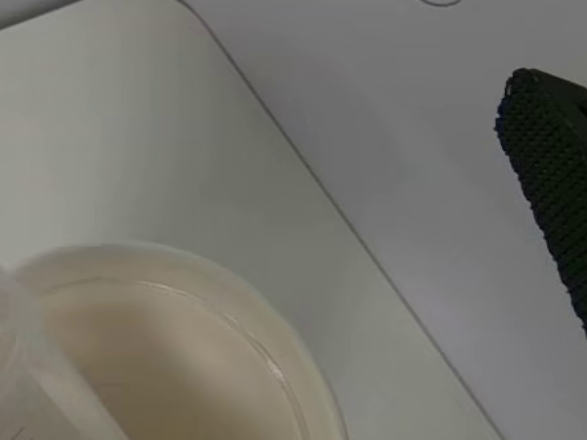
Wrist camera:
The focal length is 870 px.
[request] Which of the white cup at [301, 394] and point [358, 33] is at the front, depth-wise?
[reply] The white cup at [301, 394]
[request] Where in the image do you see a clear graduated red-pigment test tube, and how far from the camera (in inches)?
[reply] Not found
